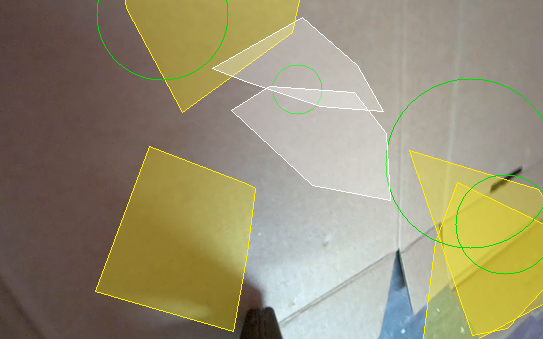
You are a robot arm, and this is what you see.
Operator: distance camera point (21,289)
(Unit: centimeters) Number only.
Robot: 5.8
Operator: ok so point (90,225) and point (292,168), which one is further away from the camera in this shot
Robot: point (292,168)
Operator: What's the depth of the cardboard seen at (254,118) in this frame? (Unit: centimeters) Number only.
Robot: 7.4
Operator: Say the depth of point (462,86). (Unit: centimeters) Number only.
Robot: 11.8
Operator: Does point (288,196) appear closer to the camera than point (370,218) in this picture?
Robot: Yes.
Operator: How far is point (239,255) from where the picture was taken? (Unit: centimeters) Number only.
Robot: 8.6
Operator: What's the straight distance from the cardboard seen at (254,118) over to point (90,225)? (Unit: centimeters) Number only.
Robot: 5.3
